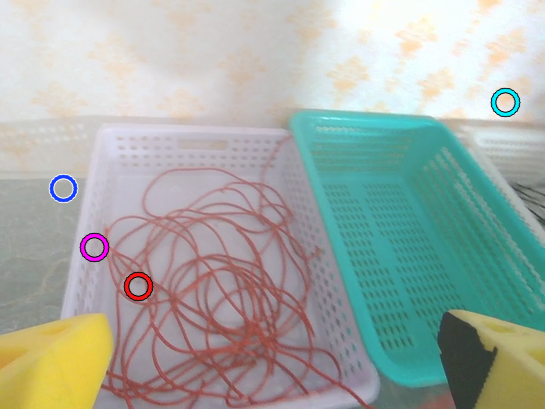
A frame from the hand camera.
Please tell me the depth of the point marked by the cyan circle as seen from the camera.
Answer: 53.5 centimetres
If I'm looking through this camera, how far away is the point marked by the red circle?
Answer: 36.9 centimetres
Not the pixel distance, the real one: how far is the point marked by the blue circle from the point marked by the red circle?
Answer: 18.2 centimetres
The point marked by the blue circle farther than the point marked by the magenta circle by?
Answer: 9.7 centimetres
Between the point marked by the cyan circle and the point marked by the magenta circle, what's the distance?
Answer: 62.9 centimetres
